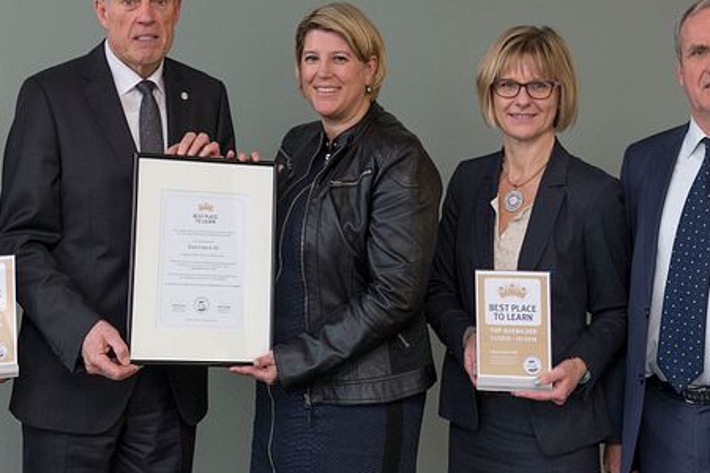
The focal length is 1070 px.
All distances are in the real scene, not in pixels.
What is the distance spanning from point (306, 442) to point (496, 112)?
967 millimetres

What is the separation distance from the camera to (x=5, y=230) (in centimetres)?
263

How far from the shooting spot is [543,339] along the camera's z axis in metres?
2.49

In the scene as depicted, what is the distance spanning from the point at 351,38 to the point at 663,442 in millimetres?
1249

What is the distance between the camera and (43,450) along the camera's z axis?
2673 millimetres

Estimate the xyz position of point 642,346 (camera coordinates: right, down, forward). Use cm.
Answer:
(70, 27, 260)

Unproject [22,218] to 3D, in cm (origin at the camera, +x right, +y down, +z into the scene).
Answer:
(-82, -4, 261)

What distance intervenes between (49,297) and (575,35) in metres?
2.20

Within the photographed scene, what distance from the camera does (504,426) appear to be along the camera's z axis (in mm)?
2675

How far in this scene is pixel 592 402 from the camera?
8.82 feet

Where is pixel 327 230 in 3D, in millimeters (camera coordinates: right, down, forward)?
(-68, -14, 2638)

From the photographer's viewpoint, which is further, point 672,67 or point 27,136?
point 672,67

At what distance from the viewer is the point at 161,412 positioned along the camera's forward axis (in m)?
2.74

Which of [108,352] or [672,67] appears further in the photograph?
[672,67]

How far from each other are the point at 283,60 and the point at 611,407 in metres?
1.78

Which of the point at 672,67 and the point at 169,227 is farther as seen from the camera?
the point at 672,67

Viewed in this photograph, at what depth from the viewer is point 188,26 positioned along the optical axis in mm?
3792

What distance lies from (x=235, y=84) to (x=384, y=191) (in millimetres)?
1365

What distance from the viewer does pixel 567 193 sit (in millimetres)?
2685

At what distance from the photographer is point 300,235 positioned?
2.66m

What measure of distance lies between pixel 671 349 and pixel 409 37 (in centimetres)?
172
